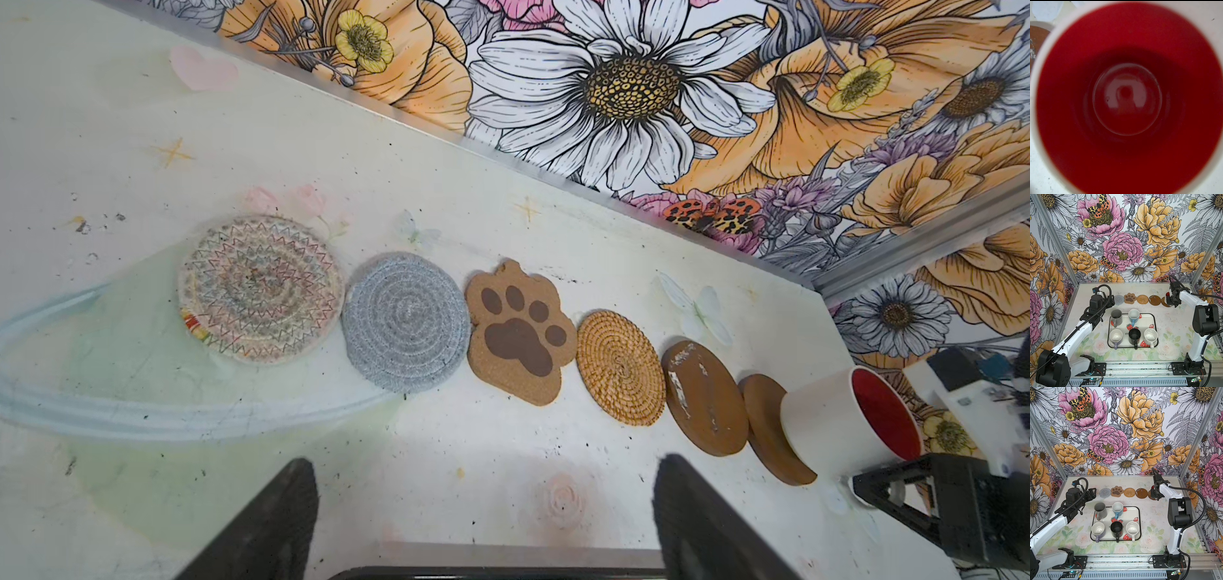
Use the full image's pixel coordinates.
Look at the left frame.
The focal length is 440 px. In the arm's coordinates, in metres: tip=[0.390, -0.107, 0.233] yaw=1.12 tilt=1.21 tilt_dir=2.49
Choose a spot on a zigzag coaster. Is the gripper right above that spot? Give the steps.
Zigzag coaster: pixel (261, 290)
Spot straight below the gripper: (301, 574)
Offset right in the image ≈ -0.066 m
Offset up in the image ≈ 0.150 m
Image right, in the arm's axes = (cos(yaw), sin(yaw)) = (cos(1.12), sin(1.12)) = (0.436, 0.900)
Image up, in the arm's axes = (-sin(yaw), cos(yaw)) = (-0.900, 0.436)
Move = offset right * image right + offset up * image up = -0.066 * (0.436, 0.900) + 0.150 * (-0.900, 0.436) = (-0.164, 0.006) m
Target = tip + move = (0.390, -0.107) + (-0.164, 0.006) = (0.226, -0.101) m
Length of the move = sqrt((-0.164)^2 + 0.006^2) = 0.164 m
Lined up (within 0.02 m)? 0.164 >= 0.02, so no
